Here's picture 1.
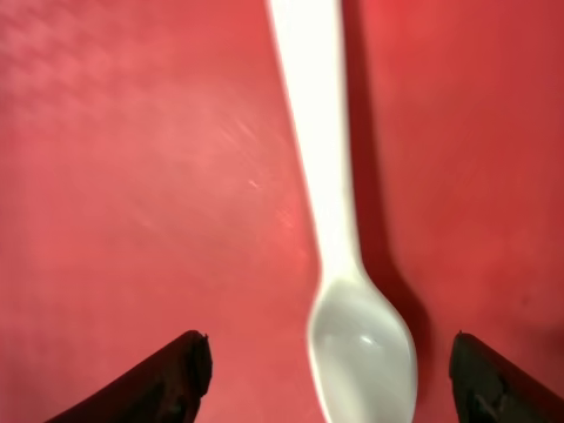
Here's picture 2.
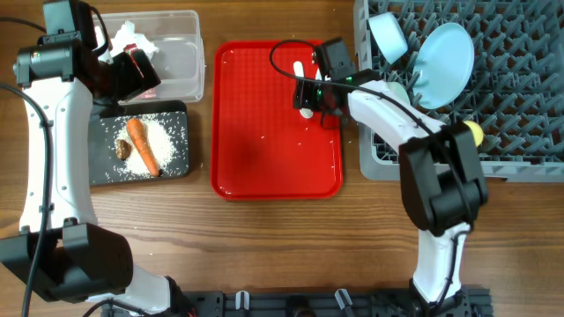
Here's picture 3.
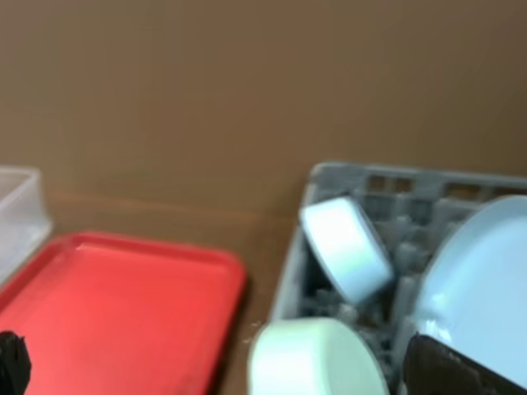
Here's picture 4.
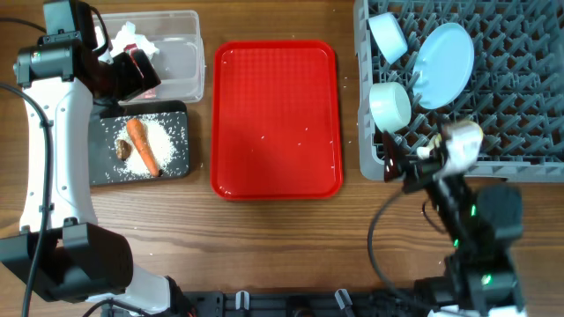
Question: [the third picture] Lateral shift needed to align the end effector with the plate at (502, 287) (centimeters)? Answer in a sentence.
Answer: It comes to 23.5 centimetres to the right.

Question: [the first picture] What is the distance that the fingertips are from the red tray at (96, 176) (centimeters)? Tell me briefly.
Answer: 12.7 centimetres in a straight line.

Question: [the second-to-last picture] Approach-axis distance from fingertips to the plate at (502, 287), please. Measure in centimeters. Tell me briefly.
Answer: Around 19.8 centimetres to go.

